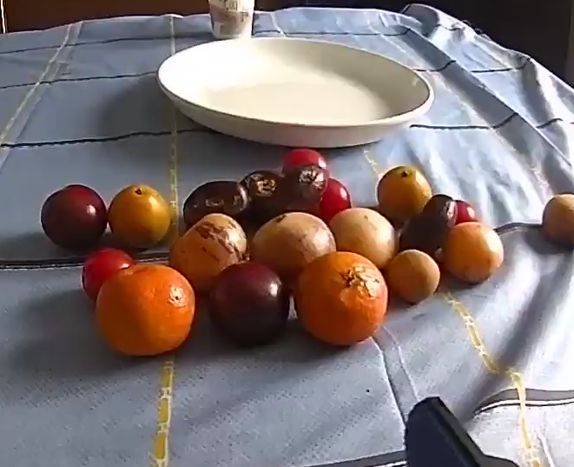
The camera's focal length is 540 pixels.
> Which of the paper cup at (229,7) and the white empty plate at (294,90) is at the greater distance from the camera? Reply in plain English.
The farther one is the paper cup.
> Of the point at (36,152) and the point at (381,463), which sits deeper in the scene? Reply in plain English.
The point at (36,152) is more distant.
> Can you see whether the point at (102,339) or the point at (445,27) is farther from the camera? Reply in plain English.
Probably the point at (445,27).
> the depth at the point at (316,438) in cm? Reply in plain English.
The depth is 20.9 centimeters.
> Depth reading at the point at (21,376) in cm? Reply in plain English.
Approximately 22.5 centimeters.
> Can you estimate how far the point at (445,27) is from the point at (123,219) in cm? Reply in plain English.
Roughly 68.5 centimeters in a straight line.
